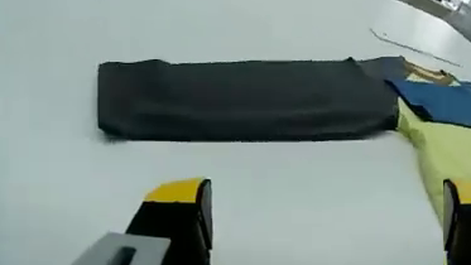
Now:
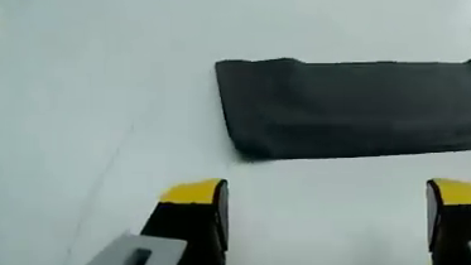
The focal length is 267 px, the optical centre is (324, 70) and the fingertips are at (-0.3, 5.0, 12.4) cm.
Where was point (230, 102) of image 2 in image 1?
[104, 97]
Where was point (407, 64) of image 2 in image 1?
[275, 63]
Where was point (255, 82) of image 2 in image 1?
[128, 81]
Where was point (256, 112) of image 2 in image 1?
[123, 104]
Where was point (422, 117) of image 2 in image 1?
[283, 110]
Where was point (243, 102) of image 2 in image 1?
[114, 100]
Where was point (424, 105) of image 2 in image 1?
[287, 99]
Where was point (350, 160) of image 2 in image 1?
[209, 147]
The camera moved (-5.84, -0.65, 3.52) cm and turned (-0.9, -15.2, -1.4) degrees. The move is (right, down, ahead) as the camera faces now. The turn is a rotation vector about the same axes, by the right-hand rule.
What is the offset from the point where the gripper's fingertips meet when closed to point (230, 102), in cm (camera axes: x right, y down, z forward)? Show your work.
Same point in image 1: (104, 97)
Lens distortion: too large to triangulate
Depth by eye: about 16.0 cm
Right of the camera: about -5.9 cm
Down from the camera: about 2.0 cm
Offset = (right, down, depth) - fingertips = (-5.9, 2.0, 16.0) - (-0.3, 5.0, 12.4) = (-5.6, -3.0, 3.6) cm
Would closing now pinch that exact spot? no
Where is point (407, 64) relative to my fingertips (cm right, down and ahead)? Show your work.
Same point in image 1: (275, 63)
Lens distortion: small
With the camera's turn undone = (275, 63) rotated by (0.9, 15.2, 1.4) degrees = (347, 59)
Parallax in x = 347 - 407 = -60 px
Pixels from centre = 347 - 324 = 23 px
Depth = (focal length * move right - pixels from centre * move ahead) / parallax = (267 * (-5.84) - 23 * 3.52) / (-60) = (-1559.28 - 80.96) / (-60) = -1640.24 / (-60) = 27.3 cm
Right of the camera: about 8.8 cm
Down from the camera: about -0.6 cm
Offset = (right, down, depth) - fingertips = (8.8, -0.6, 27.3) - (-0.3, 5.0, 12.4) = (9.1, -5.6, 14.9) cm
Would closing now pinch that exact spot? no
